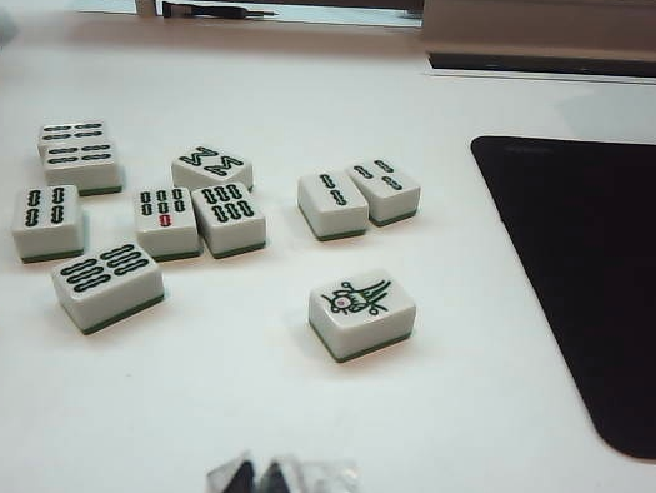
The point at <582, 85> is farther from the camera than the point at <256, 253> by 24.3 centimeters.
The camera depth at the point at <636, 461> is 23.4 centimeters.
The z-distance from the camera to the point at <357, 305> is 26.7 centimeters.
The camera's distance to the point at <471, 333> comes out to 28.8 centimeters.
Out of the point at <316, 277> and the point at <585, 128>, the one further from the camera is the point at <585, 128>.
The point at <582, 85> and the point at <585, 128> sit about 10.4 centimeters from each other.
